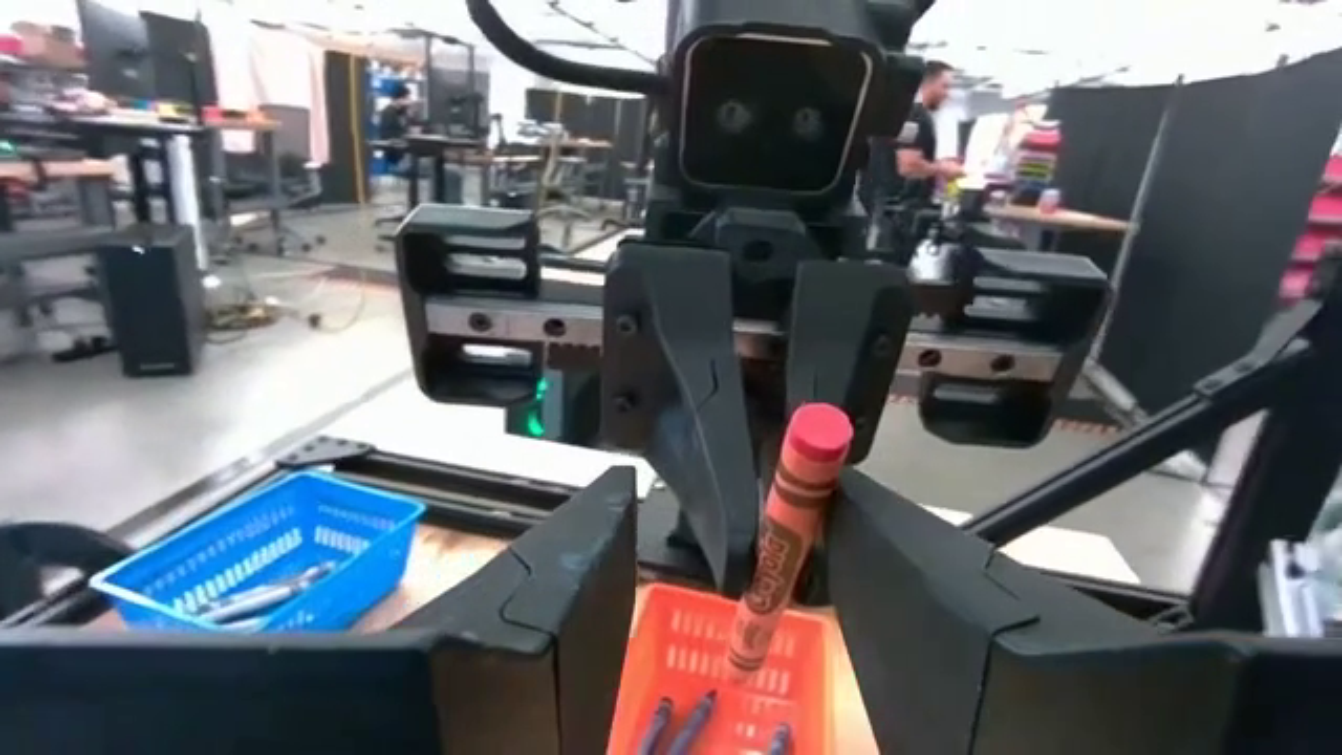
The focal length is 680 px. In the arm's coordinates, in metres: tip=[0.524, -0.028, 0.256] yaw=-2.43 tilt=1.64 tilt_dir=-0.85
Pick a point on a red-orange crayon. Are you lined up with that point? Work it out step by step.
Red-orange crayon: pixel (781, 550)
Where the gripper would land, going straight down: (730, 560)
Gap right in the picture ≈ 0.007 m
Gap up in the picture ≈ -0.003 m
Picture right, in the arm's axes = (cos(yaw), sin(yaw)) = (cos(-2.43), sin(-2.43)) = (-0.757, -0.653)
Picture up, in the arm's axes = (-sin(yaw), cos(yaw)) = (0.653, -0.757)
Move = gap right × picture right + gap up × picture up = 0.007 × (-0.757, -0.653) + (-0.003) × (0.653, -0.757) = (-0.007, -0.002) m
Target = tip + move = (0.524, -0.028) + (-0.007, -0.002) = (0.517, -0.030) m
Length of the move = √((-0.007)² + (-0.002)²) = 0.007 m
Lined up (within 0.02 m)? 0.007 < 0.02, so yes
